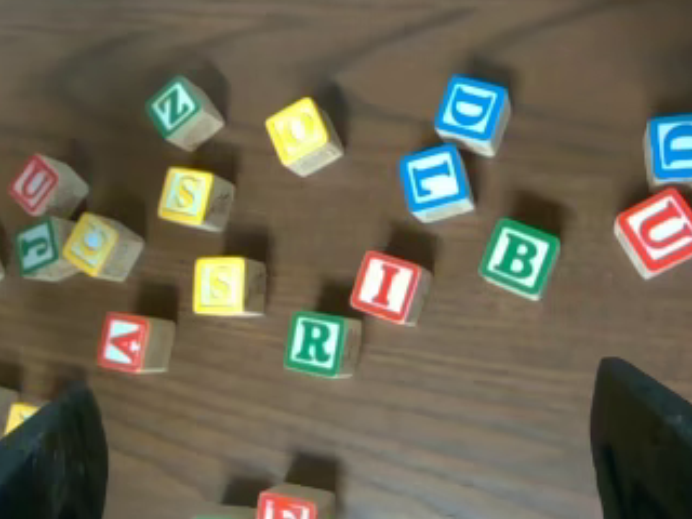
Prompt: If the camera were level and pointing due south, would the yellow block near (184, 204) be toward the east or west?
Response: east

Prompt: Were the cube near (303, 137) and the yellow block near (184, 204) swapped, would the camera then see the yellow block near (184, 204) to the left or right of the cube near (303, 137)?
Response: right

